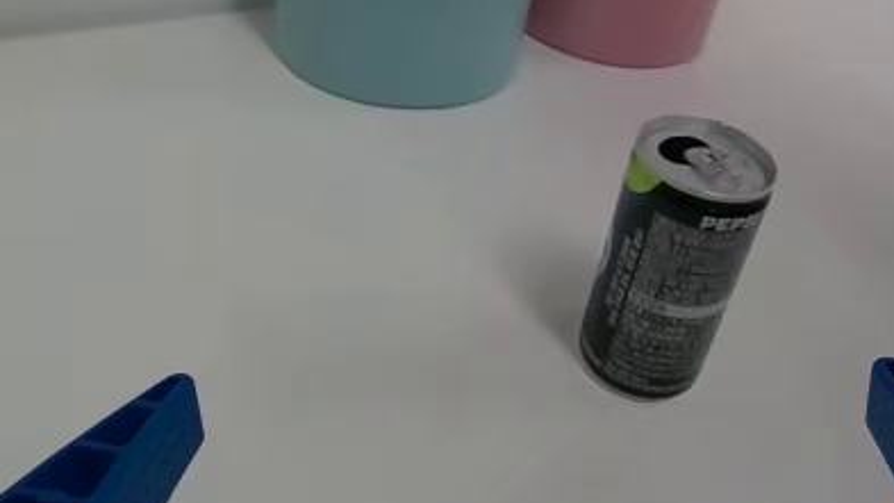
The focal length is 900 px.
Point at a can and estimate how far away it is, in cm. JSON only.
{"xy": [674, 262], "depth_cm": 31.8}
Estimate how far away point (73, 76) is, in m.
0.479
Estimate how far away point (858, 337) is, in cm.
40.8
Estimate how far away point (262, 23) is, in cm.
56.3
